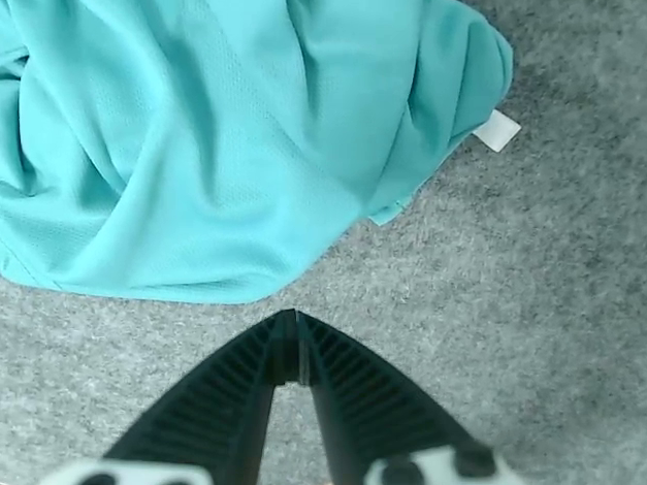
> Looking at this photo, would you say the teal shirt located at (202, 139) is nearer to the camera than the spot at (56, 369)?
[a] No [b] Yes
b
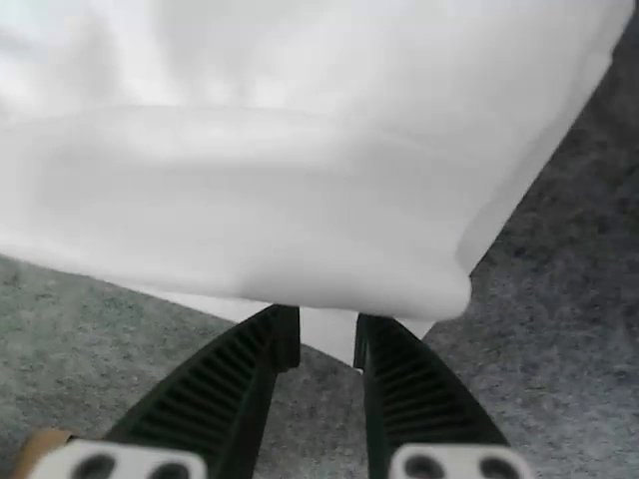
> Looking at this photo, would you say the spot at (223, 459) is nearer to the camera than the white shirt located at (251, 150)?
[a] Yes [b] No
a
